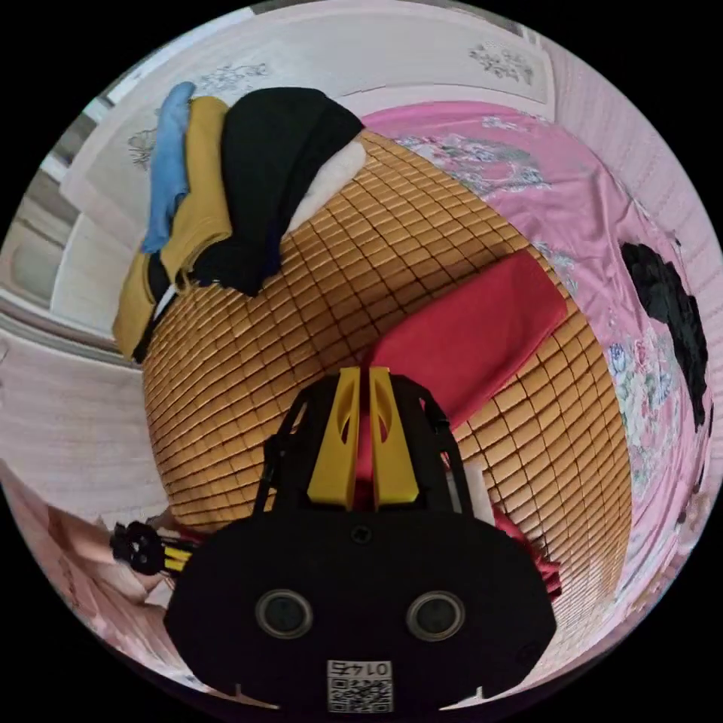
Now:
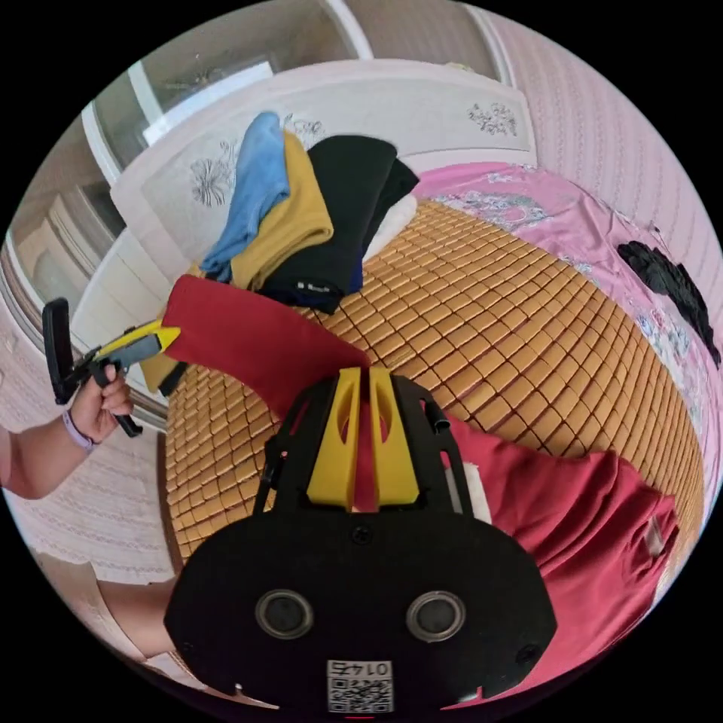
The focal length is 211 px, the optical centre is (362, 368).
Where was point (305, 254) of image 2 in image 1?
[214, 250]
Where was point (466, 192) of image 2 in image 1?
[447, 135]
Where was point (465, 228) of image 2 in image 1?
[422, 185]
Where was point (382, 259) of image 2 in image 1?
[312, 226]
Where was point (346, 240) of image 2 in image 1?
[249, 231]
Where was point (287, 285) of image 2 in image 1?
[208, 277]
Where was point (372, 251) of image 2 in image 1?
[302, 217]
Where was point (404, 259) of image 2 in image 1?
[335, 227]
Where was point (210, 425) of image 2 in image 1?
[173, 398]
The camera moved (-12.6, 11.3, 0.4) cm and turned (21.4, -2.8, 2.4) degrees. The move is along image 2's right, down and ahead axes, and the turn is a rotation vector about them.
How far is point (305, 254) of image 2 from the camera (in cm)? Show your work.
Same point in image 1: (214, 250)
Lens distortion: too large to triangulate
Depth by eye ≈ 30.0 cm
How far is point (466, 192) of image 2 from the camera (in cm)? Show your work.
Same point in image 1: (447, 135)
Lens distortion: too large to triangulate
Depth by eye ≈ 50.5 cm
